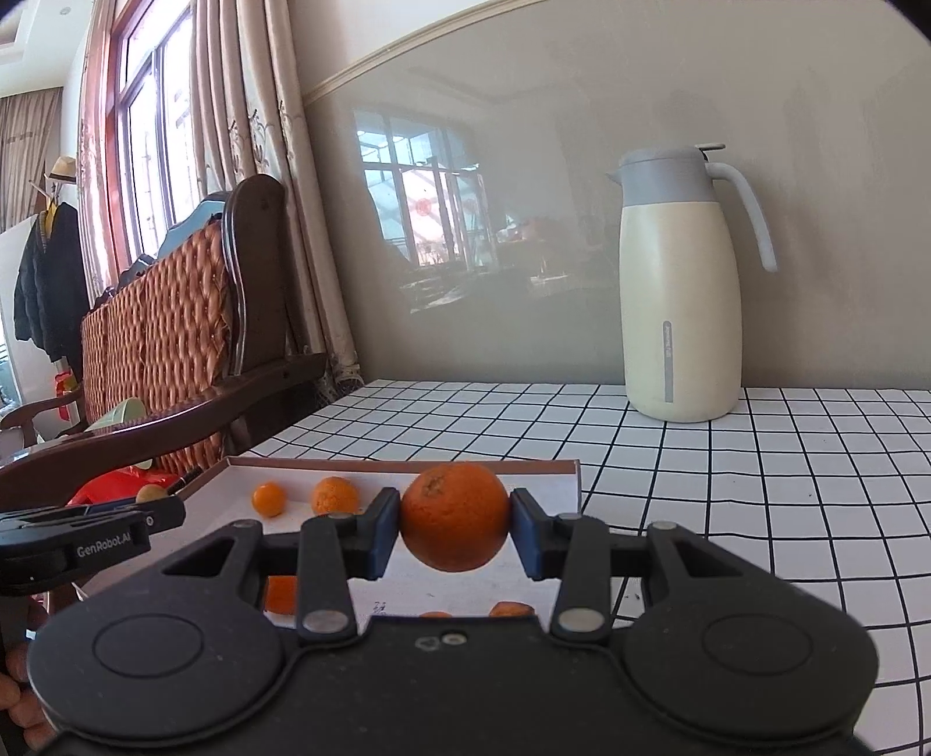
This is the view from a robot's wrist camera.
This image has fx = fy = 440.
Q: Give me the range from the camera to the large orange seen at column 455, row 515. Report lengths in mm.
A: About 115 millimetres.
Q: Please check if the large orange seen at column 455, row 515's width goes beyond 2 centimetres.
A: Yes.
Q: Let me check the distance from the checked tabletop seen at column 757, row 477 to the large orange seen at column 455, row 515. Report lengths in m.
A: About 0.295 metres.
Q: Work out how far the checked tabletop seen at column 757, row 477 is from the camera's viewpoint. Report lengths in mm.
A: About 282 millimetres.
